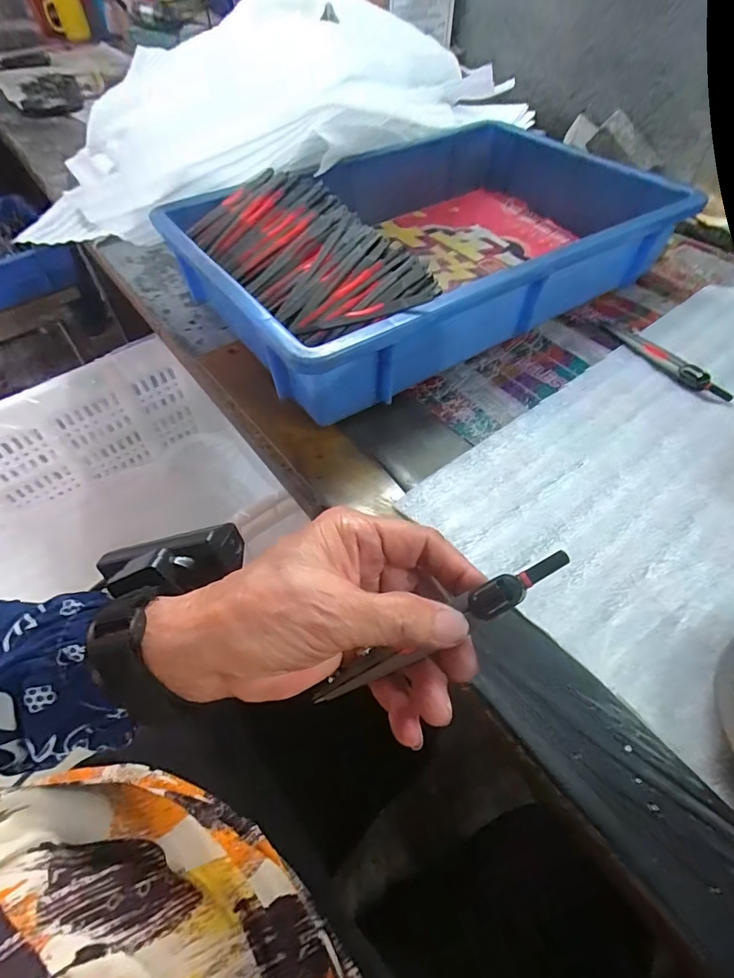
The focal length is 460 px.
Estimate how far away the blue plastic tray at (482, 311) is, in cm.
42.7
